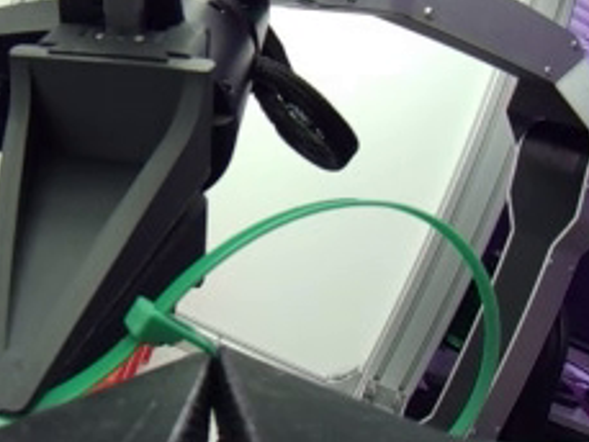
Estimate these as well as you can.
measured depth of point <443, 301>	783 mm
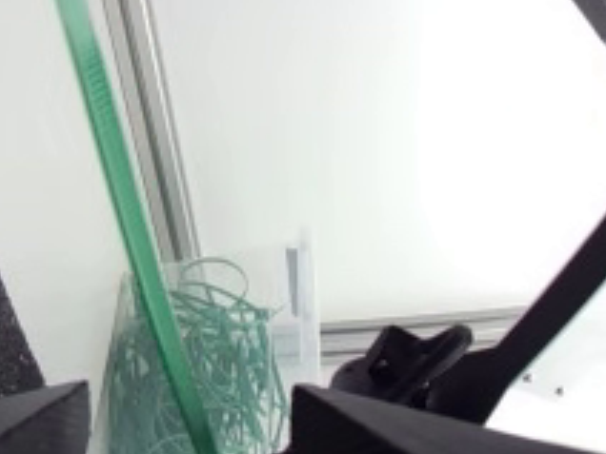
measured depth of point <555, 52>	664 mm
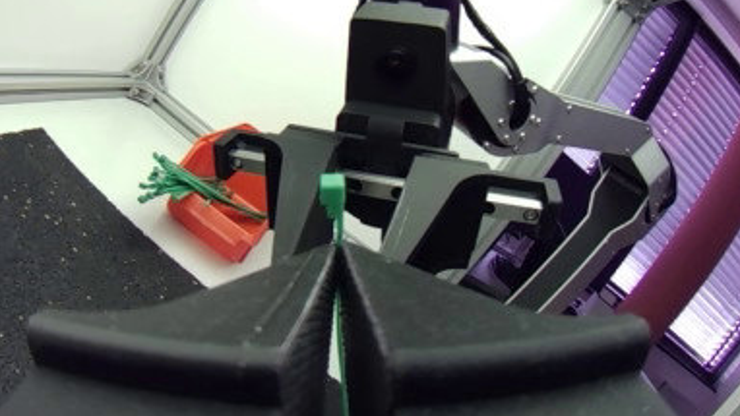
measured depth of point <80, 184>	460 mm
